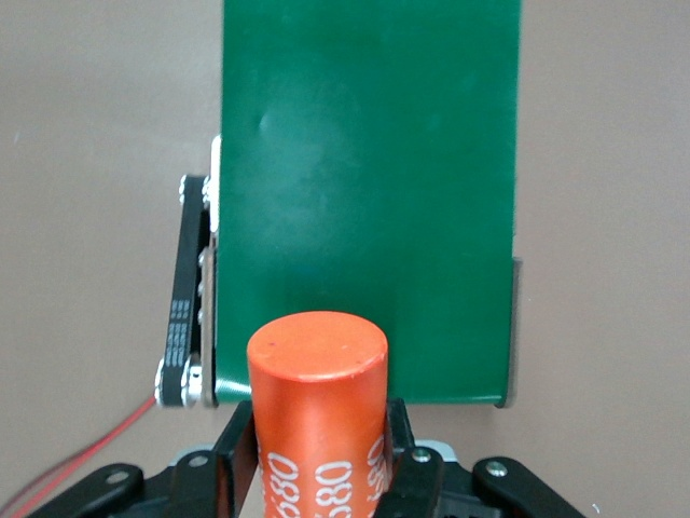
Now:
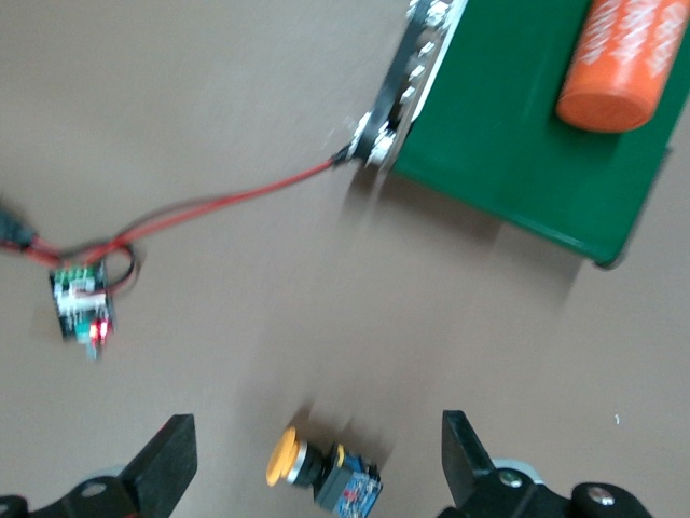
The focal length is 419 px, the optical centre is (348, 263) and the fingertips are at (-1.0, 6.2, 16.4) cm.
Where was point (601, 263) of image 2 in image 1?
[497, 405]
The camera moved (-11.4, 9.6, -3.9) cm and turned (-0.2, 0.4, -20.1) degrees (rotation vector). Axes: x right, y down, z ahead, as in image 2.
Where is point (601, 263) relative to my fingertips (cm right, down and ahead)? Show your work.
In image 1: (497, 405)
Lens distortion: small
With the camera's turn undone = (497, 405) rotated by (0.2, -0.4, 20.1) degrees = (436, 445)
Disparity in y = 445 - 263 = 182 px
Pixels from centre = 445 - 263 = 182 px
Depth = (focal length * move down - pixels from centre * move ahead) / disparity = (419 * 9.6 - 182 * (-3.9)) / 182 = (4022.4 - (-709.8)) / 182 = 4732.2 / 182 = 26.0 cm
Right of the camera = (x - centre x) * depth / focal length = (601 - 348) * 26.0 / 419 = 15.7 cm
Down from the camera = (y - centre y) * depth / focal length = (263 - 263) * 26.0 / 419 = 0.0 cm
From the fingertips = (right, down, depth) - fingertips = (15.7, 0.0, 26.0) - (-1.0, 6.2, 16.4) = (16.7, -6.2, 9.6) cm
Between the fingers? no
